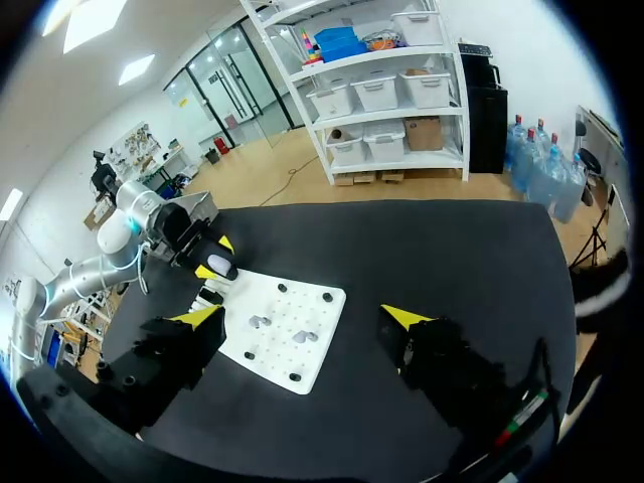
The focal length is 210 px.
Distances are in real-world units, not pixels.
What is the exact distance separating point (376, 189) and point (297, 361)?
155.7cm

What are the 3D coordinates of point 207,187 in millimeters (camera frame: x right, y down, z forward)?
(-1668, -778, 3184)

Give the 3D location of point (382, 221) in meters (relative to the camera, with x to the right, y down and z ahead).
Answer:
(0.129, -0.022, 0.356)

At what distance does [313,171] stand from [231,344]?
80.41 inches

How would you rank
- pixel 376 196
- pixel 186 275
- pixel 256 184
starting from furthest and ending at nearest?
1. pixel 256 184
2. pixel 376 196
3. pixel 186 275

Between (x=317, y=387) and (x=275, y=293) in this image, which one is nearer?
(x=317, y=387)

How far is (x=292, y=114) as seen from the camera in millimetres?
3349

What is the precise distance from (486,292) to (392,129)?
147.3 centimetres

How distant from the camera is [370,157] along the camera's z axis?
1578 millimetres

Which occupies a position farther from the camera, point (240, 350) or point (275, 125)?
point (275, 125)

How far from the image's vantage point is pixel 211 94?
332.0 centimetres

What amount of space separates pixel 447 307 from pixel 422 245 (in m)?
0.11

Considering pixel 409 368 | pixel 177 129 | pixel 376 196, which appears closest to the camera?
pixel 409 368

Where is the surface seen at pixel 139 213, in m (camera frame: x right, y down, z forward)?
(-0.367, -0.045, 0.353)

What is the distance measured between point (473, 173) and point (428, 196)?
0.53m

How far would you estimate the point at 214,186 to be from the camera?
9.999 ft

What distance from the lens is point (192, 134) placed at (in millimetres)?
4110

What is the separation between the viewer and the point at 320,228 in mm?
406

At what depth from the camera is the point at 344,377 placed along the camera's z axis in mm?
214

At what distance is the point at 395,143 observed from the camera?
133.0cm

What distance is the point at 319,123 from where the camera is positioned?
4.639 feet

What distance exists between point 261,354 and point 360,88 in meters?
1.45

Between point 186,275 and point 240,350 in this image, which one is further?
point 186,275
